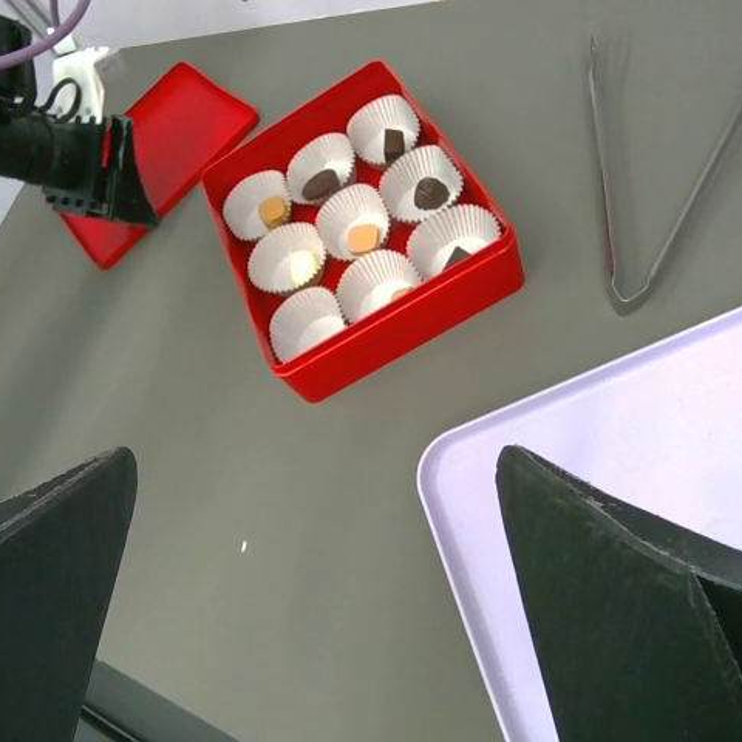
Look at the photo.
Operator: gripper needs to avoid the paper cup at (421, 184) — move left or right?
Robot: Left
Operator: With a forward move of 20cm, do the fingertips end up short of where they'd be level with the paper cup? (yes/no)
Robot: Yes
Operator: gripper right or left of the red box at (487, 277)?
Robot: Left
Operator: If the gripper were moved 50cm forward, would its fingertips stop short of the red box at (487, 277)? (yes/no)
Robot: No
